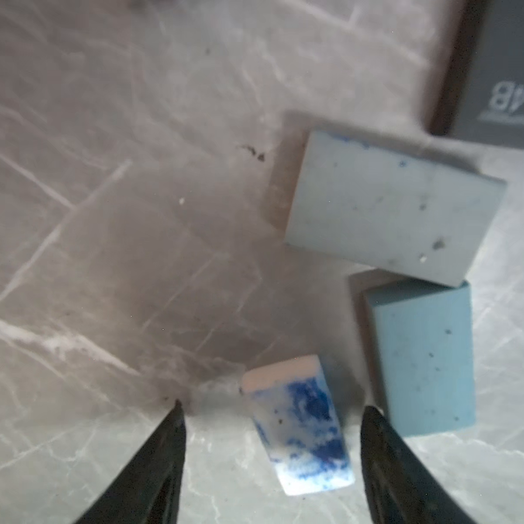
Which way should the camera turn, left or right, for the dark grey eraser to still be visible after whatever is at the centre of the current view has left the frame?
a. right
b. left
a. right
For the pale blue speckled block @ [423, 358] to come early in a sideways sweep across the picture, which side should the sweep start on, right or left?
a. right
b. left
a. right
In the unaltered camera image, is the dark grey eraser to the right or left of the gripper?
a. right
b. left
a. right
